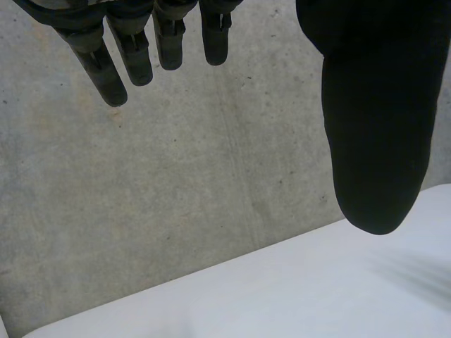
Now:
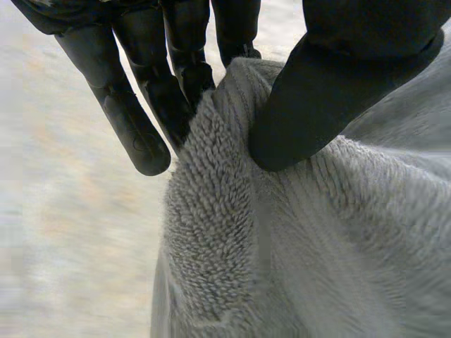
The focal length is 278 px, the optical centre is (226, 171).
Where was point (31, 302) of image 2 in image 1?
[30, 189]
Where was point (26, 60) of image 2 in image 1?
out of view
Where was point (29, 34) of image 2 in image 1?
out of view
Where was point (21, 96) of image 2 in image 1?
out of view
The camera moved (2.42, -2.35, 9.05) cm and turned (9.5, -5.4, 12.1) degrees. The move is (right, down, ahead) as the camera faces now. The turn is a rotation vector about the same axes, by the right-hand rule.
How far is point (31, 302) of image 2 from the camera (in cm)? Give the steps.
Same point in image 1: (30, 189)
Lens distortion: small
With the camera's turn undone = (30, 189) rotated by (-9.5, 5.4, -12.1) degrees = (73, 271)
Shift in x = 73 - 31 = 42 px
Pixels from centre = 73 - 226 = -153 px
Depth = (focal length · move right - pixels from centre · move ahead) / shift = (278 · 2.42 - (-153) · 9.05) / 42 = (672.76 - (-1384.65)) / 42 = 2057.41 / 42 = 49.0 cm
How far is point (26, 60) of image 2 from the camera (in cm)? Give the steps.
Same point in image 1: out of view, so can't triangulate
Estimated depth ≈ 54.9 cm
